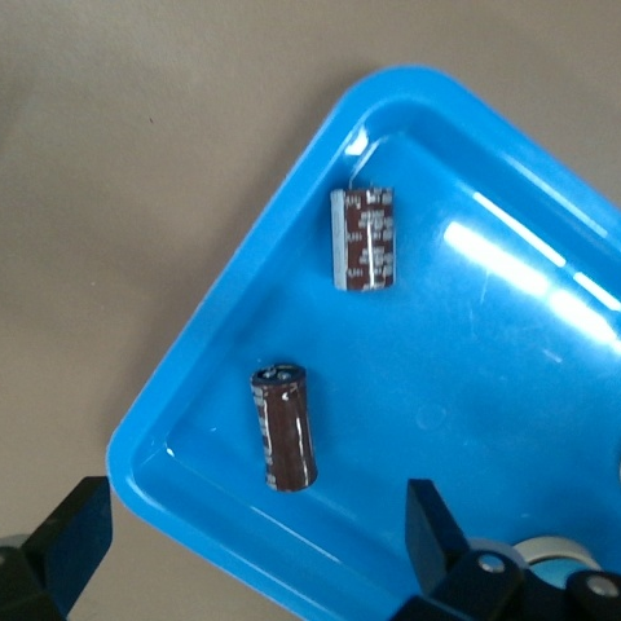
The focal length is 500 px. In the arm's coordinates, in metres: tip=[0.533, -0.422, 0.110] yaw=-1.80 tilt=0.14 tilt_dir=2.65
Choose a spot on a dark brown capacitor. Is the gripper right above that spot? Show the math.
Dark brown capacitor: at (278, 387)
Spot straight below the gripper: (275, 402)
Gap right in the image ≈ 0.001 m
Gap up in the image ≈ 0.008 m
Image right, in the arm's axes = (cos(yaw), sin(yaw)) = (cos(-1.80), sin(-1.80)) = (-0.227, -0.974)
Image up, in the arm's axes = (-sin(yaw), cos(yaw)) = (0.974, -0.227)
Move = gap right * image right + gap up * image up = 0.001 * (-0.227, -0.974) + 0.008 * (0.974, -0.227) = (0.008, -0.003) m
Goal = tip + move = (0.533, -0.422) + (0.008, -0.003) = (0.541, -0.425) m
Length of the move = sqrt(0.008^2 + (-0.003)^2) = 0.009 m
Lined up (within 0.02 m)? 0.009 < 0.02, so yes
